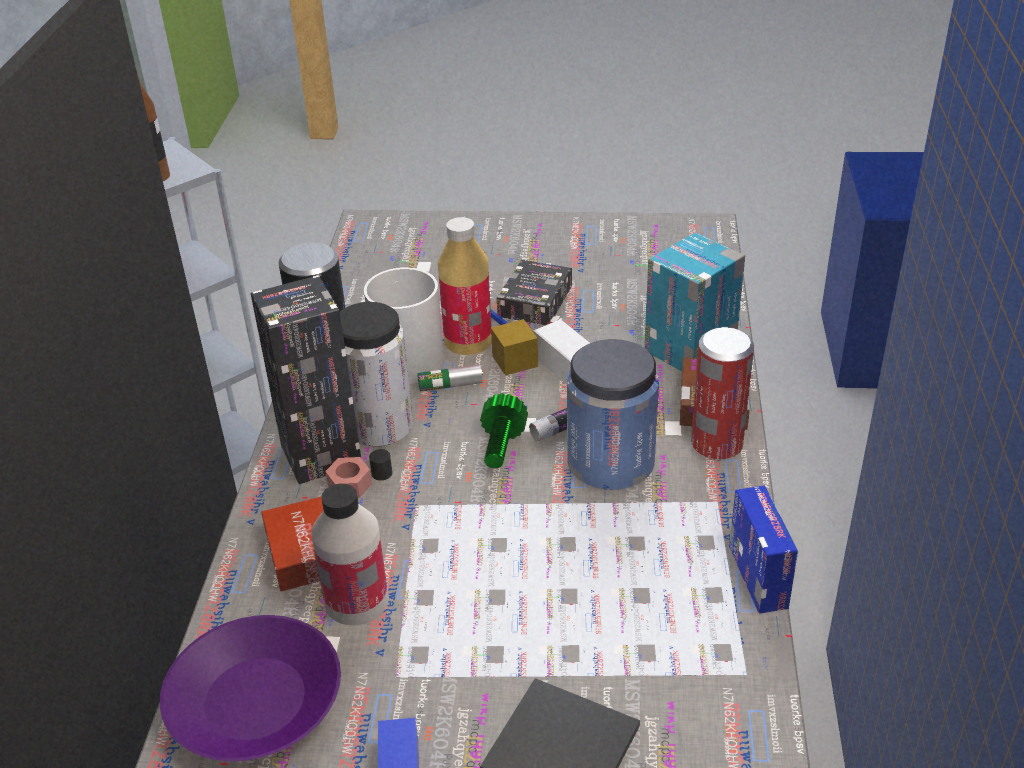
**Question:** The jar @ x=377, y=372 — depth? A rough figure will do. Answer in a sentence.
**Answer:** The distance between the camera and the jar @ x=377, y=372 comes out to 1.2 m.

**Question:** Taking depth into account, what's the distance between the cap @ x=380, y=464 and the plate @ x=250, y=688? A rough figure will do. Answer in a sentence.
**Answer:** Taking depth into account, the cap @ x=380, y=464 and the plate @ x=250, y=688 are 0.3 m apart.

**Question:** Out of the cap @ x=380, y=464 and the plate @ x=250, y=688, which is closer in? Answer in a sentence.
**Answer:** Between the cap @ x=380, y=464 and the plate @ x=250, y=688, the one more in the foreground is the plate.

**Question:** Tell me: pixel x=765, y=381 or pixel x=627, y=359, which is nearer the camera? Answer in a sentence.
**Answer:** Comparing how far pixel x=765, y=381 and pixel x=627, y=359 are from the camera, the nearer is pixel x=627, y=359.

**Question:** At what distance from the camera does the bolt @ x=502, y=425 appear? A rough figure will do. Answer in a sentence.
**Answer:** From the look of it, the bolt @ x=502, y=425 is 1.2 m from the camera.

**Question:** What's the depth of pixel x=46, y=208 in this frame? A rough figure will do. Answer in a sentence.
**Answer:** Pixel x=46, y=208 appears at a camera distance of 1.3 m.

